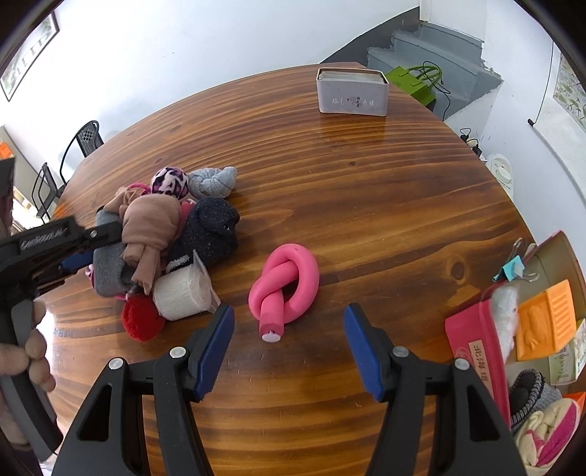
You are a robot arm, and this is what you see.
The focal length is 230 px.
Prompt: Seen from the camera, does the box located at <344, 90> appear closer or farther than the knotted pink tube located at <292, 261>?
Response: farther

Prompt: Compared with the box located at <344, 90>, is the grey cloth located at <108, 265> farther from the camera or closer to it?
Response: closer

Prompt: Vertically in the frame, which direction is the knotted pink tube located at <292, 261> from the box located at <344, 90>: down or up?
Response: down

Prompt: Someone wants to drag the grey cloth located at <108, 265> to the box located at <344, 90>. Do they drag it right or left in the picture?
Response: right

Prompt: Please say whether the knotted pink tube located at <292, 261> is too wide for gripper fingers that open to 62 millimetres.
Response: Nope

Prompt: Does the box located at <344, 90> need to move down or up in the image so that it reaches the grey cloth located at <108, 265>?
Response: down

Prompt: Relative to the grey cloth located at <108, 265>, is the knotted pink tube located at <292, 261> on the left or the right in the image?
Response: right

